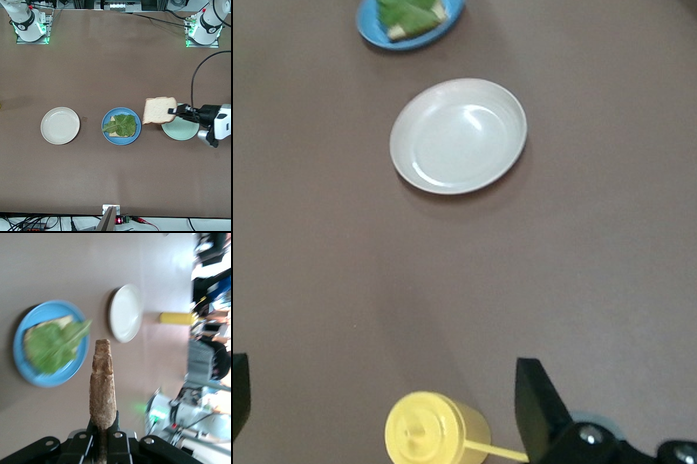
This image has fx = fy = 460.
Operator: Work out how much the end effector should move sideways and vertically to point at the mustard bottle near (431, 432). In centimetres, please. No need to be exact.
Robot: right: 2 and down: 13
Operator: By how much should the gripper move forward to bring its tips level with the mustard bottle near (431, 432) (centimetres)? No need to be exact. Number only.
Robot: 16
